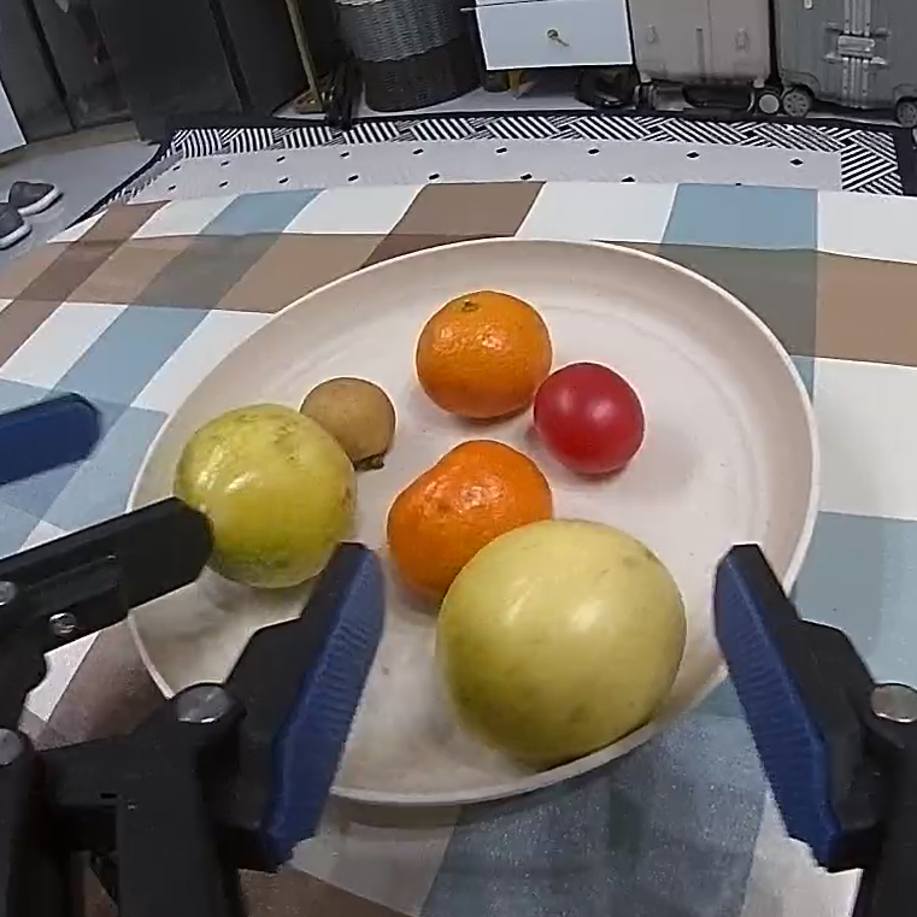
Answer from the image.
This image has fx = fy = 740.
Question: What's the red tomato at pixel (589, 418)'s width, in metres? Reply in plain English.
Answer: The breadth of the red tomato at pixel (589, 418) is about 0.032 metres.

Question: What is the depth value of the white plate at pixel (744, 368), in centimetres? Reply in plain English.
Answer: The camera is separated from the white plate at pixel (744, 368) by 21.4 centimetres.

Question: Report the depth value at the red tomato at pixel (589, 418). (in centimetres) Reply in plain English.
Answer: From the viewpoint of this photo, the red tomato at pixel (589, 418) is 19.6 centimetres away.

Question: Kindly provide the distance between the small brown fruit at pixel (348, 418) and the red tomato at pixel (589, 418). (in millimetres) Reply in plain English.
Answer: The actual distance between the small brown fruit at pixel (348, 418) and the red tomato at pixel (589, 418) is close to 71 millimetres.

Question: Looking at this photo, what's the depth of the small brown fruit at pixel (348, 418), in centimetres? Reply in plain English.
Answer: In camera coordinates, the small brown fruit at pixel (348, 418) has a depth of 21.1 centimetres.

